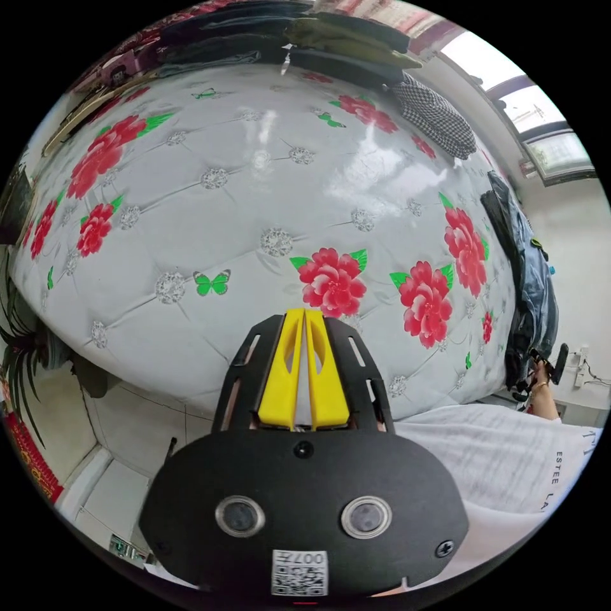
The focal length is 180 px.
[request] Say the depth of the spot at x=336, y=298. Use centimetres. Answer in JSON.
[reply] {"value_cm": 25.3}
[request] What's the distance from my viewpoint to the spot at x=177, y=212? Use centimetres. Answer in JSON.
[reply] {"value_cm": 19.2}
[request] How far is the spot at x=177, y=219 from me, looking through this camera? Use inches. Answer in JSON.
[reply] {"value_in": 7.6}
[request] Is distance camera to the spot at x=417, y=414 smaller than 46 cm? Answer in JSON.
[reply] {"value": true}
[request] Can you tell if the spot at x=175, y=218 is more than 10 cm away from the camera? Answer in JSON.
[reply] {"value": true}
